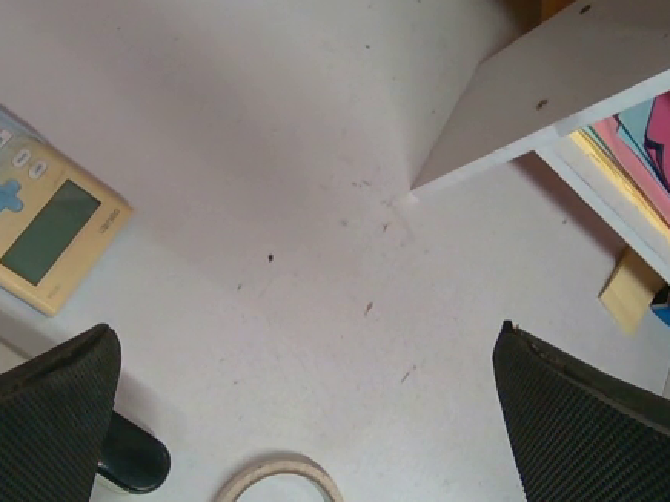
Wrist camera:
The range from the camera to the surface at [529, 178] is 53.6 cm.
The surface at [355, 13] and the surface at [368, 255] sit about 19.5 cm from each other.
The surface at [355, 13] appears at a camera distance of 47.9 cm.
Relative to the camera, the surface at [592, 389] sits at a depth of 10.1 cm.
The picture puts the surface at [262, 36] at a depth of 43.2 cm.
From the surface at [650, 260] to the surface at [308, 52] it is 27.9 cm.
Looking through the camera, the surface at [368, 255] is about 43.9 cm away.
